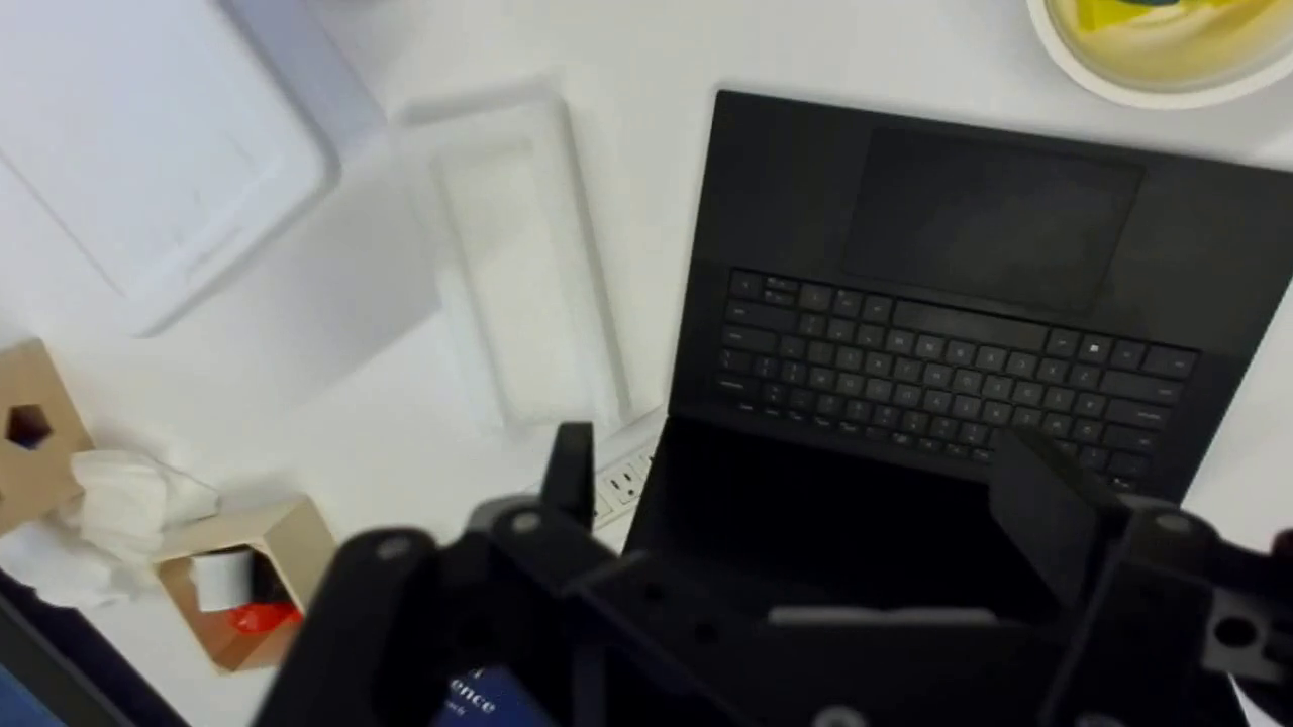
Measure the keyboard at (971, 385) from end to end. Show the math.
Physical span ≈ 28.8 cm
Edge pixels: (721, 341), (1169, 421)
Apparent span = √((1169 - 721)² + (421 - 341)²) = 455 px
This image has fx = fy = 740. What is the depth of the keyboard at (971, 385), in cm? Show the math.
Depth = focal length × physical span / apparent span = 740 × 28.8 / 455 = 46.8 cm
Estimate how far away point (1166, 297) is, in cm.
44.4
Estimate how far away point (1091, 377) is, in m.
0.47
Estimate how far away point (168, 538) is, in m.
0.67
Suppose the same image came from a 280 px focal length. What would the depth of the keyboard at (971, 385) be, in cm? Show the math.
Depth = focal length × physical span / apparent span = 280 × 28.8 / 455 = 17.7 cm
